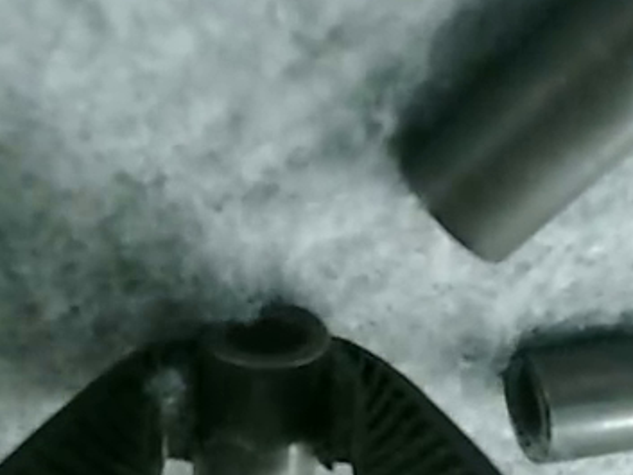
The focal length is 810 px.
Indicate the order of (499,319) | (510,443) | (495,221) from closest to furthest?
(495,221), (499,319), (510,443)

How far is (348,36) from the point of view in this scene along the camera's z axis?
0.298ft

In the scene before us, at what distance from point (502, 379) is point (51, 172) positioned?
80 mm

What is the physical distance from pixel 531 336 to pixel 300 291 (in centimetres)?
4.0

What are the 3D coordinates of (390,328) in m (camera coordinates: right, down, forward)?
(0.011, 0.014, 0.123)

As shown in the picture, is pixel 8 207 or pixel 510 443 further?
pixel 510 443

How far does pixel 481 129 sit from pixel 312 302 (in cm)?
3.8

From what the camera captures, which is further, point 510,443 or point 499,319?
point 510,443

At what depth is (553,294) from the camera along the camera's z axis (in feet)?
0.408

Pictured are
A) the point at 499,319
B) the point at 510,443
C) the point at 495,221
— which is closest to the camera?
the point at 495,221

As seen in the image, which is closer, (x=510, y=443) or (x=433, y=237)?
(x=433, y=237)

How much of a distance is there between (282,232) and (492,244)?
28 millimetres

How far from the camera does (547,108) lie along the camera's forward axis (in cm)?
8.7

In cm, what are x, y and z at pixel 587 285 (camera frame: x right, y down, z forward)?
(4.1, 0.7, 12.4)

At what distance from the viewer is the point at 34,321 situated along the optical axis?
10.9 cm

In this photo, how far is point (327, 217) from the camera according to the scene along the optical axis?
0.107m

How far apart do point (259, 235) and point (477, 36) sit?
3.7 centimetres

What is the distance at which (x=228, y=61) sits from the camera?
9.0cm

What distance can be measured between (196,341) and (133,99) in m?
0.037

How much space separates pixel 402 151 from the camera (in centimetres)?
10.2

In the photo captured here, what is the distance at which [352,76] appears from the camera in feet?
0.309

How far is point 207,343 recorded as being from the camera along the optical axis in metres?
0.106

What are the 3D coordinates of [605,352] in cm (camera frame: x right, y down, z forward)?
(4.4, 1.8, 12.6)
